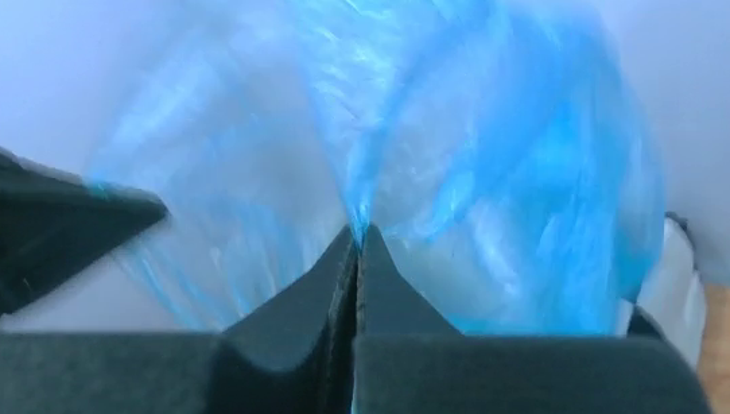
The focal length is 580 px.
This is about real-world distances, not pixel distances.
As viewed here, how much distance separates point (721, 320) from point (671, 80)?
30.7 cm

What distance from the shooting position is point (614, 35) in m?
0.657

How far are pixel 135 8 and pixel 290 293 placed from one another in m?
0.954

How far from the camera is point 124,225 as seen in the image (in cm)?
28.0

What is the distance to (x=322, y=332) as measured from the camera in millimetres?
82

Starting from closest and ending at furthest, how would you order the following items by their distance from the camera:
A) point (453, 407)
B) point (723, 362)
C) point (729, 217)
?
point (453, 407), point (723, 362), point (729, 217)

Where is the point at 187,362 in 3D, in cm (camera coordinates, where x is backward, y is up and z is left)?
(-3.5, -0.9, 1.0)

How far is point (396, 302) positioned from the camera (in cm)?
9.3

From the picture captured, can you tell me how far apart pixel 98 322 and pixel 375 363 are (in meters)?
0.994

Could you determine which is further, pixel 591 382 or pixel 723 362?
pixel 723 362

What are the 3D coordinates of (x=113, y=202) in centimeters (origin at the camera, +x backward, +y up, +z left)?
(-27.0, 0.2, 11.5)

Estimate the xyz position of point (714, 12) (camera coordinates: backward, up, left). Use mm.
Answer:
(-583, 205, -371)

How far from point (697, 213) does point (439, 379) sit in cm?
85.2

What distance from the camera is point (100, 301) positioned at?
0.922 m

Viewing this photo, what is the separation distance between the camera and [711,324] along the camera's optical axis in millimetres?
717

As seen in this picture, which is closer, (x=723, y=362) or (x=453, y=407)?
(x=453, y=407)

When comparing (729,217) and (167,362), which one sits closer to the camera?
(167,362)

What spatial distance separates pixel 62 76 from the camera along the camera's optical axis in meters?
0.848

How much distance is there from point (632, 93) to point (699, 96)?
7.5 centimetres

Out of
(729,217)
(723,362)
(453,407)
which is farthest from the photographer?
(729,217)

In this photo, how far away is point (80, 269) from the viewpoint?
28.8cm

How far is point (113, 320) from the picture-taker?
0.943 meters

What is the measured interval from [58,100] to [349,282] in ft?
2.898
